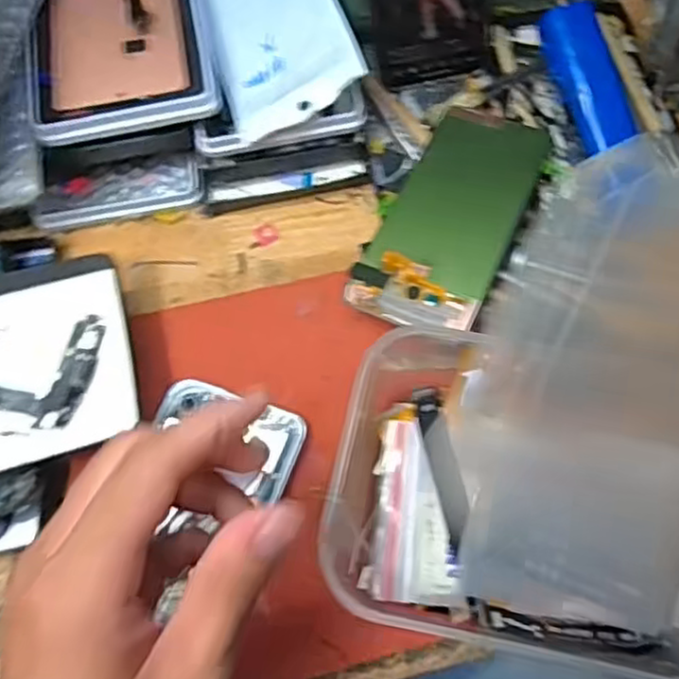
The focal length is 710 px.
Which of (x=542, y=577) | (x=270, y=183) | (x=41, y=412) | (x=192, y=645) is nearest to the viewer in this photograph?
(x=192, y=645)

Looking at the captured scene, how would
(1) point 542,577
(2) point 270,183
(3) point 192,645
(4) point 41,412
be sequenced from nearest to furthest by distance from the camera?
(3) point 192,645 < (1) point 542,577 < (4) point 41,412 < (2) point 270,183

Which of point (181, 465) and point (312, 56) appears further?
point (312, 56)

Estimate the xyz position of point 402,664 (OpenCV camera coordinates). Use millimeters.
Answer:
(31, 153, 350)

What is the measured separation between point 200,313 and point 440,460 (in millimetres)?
168

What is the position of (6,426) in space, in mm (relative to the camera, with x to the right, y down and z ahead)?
(-167, 43, 380)

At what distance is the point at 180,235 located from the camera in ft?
1.469

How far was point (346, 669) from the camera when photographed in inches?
13.79

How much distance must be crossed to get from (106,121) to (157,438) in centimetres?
23.4

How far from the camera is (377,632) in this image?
350 millimetres

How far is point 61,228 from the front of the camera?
44.7 centimetres

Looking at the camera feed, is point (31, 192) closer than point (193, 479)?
No

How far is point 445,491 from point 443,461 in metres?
0.013

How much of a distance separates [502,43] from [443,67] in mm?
48

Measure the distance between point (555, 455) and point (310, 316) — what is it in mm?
159

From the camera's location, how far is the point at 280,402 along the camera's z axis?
15.41 inches

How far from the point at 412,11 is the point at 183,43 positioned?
0.142 m

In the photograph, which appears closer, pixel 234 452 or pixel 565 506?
pixel 234 452

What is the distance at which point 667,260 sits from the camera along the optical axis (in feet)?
1.365

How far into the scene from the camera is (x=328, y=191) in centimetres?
44.9

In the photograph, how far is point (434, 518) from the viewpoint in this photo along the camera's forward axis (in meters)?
0.337

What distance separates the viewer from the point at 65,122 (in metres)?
0.400

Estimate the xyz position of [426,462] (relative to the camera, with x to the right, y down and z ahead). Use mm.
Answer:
(42, 58, 341)
